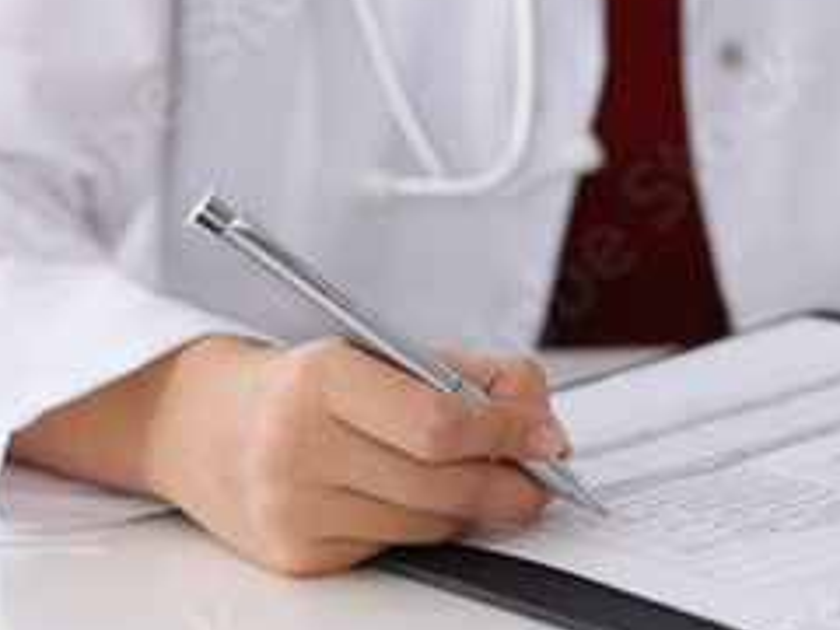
larger in reality the pen clip near x=260, y=239 or the silver pen: the silver pen
the silver pen width, estimated: 0.9 cm
camera-to-silver pen distance: 86.2 cm
the pen clip near x=260, y=239 depth (from camera): 83.0 cm
